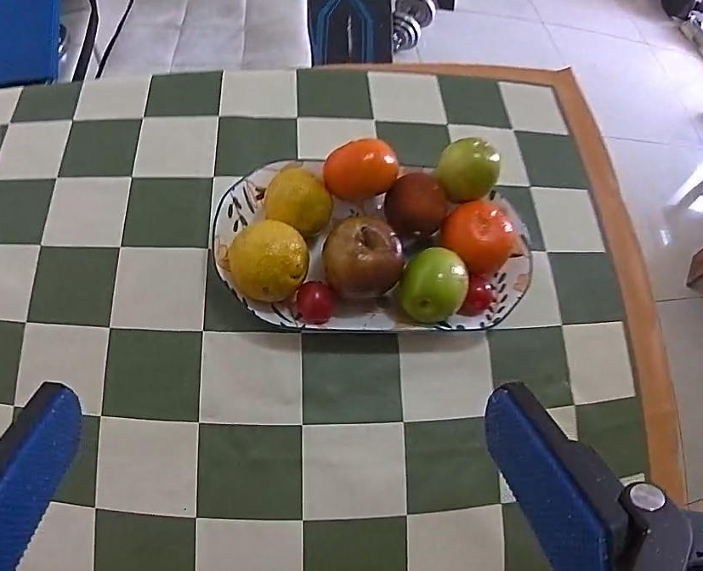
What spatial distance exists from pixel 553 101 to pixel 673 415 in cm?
37.4

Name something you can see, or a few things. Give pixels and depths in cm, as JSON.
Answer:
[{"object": "checked tablecloth", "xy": [191, 426], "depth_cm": 37.1}]

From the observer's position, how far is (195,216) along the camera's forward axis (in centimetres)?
43.8

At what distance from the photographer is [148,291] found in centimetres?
40.6

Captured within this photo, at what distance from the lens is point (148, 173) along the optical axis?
448 millimetres

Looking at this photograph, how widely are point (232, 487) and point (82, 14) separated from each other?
1.050 metres

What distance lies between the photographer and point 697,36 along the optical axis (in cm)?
192.4

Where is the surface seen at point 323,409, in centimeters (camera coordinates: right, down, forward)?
(-2.0, 9.5, 39.2)

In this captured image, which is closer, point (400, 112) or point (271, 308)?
point (271, 308)

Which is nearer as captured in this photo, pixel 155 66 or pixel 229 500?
pixel 229 500

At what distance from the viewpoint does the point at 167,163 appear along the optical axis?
1.495ft

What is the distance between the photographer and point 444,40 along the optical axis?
1614 mm

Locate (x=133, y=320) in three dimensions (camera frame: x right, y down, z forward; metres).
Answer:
(-0.174, 0.031, 0.394)

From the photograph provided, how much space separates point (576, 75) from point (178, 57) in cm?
142.3

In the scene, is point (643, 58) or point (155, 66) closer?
point (155, 66)

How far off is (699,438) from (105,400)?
1.466 m

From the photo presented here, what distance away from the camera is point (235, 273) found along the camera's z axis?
0.372 metres

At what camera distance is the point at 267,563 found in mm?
339
